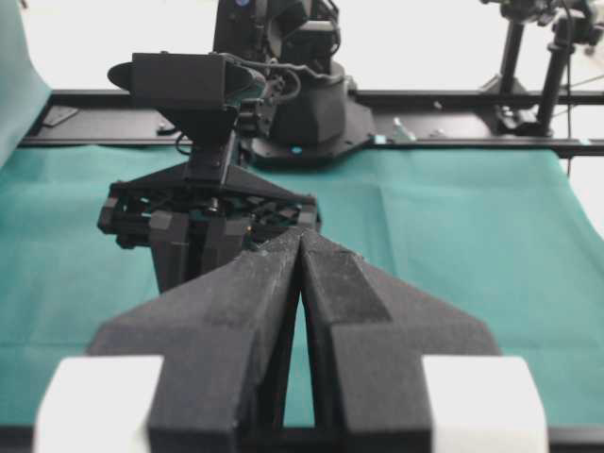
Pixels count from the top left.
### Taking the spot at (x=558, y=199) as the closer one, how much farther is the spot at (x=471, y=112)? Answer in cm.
17.9

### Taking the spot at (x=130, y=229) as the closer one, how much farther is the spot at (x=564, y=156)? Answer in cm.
38.1

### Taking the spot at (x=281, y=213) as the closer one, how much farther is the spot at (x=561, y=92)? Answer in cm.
43.8

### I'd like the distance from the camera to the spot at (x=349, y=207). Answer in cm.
61.1

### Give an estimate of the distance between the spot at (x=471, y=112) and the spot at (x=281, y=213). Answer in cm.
53.7

